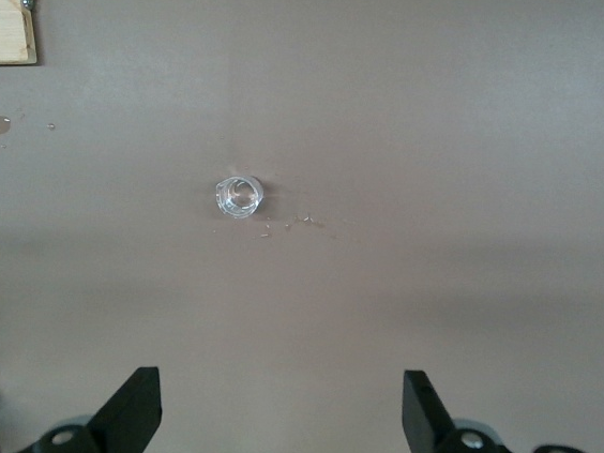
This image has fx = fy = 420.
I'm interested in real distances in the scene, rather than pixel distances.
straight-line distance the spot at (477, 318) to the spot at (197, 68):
19.5 in
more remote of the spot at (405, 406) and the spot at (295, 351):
The spot at (295, 351)
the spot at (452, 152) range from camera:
20.5 in
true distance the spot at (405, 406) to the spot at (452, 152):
17.2 in
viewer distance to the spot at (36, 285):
23.0 in
